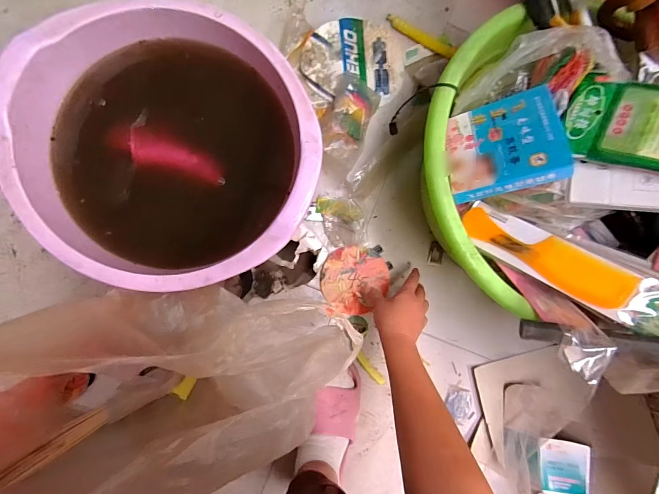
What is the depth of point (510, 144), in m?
0.421
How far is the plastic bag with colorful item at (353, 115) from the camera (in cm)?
59.4
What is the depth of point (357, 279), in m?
0.601
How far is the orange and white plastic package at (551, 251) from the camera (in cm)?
43.4
